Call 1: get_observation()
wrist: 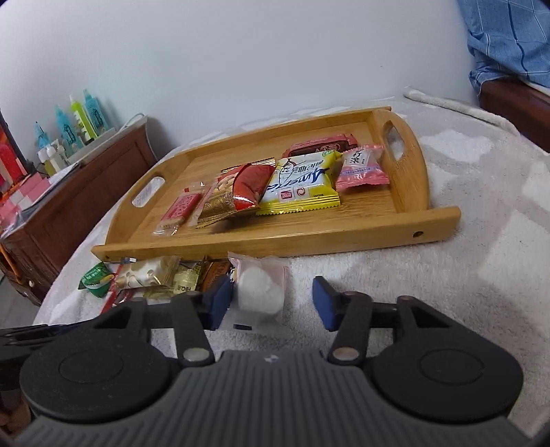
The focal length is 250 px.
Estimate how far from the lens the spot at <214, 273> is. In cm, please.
19.8

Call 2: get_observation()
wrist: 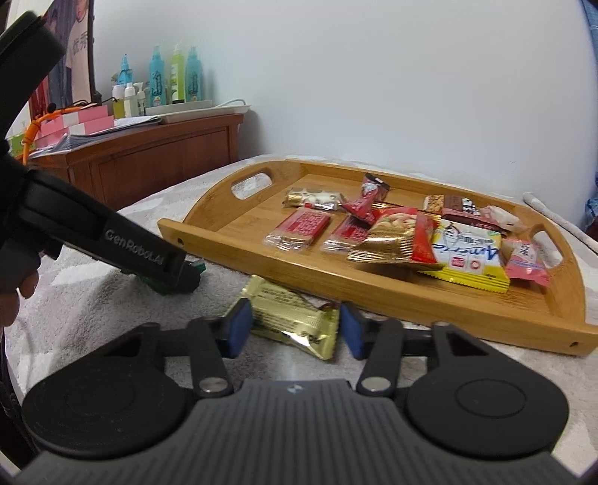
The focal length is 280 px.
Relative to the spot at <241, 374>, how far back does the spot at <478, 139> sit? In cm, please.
37.3

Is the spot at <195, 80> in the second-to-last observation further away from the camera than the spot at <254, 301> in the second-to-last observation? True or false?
true

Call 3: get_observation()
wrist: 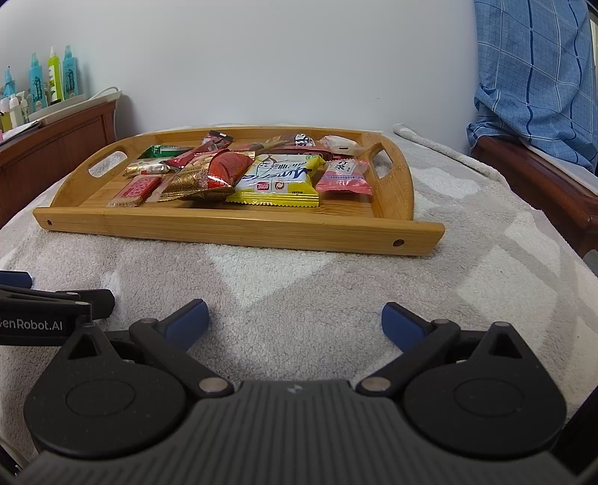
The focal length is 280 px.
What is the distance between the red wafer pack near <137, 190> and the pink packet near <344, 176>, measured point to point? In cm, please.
19.7

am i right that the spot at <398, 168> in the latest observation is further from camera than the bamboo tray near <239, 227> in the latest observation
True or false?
true

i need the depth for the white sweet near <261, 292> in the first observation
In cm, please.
13.8

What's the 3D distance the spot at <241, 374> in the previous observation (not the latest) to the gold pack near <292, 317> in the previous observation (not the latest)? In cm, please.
4.4

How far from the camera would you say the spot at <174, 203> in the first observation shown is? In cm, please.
30.5

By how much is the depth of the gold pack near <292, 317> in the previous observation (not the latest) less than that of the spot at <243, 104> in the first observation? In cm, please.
50.8

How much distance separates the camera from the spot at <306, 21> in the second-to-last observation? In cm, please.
55.5

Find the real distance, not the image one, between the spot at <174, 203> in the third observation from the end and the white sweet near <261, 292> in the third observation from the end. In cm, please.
21.2

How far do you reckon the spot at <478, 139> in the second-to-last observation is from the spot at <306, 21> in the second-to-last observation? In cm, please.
51.2

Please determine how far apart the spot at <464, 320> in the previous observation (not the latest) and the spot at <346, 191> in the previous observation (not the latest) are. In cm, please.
23.8

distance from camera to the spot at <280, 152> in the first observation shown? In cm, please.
34.0

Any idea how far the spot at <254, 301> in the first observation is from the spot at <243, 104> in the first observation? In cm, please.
64.1

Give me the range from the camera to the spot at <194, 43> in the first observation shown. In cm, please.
55.8

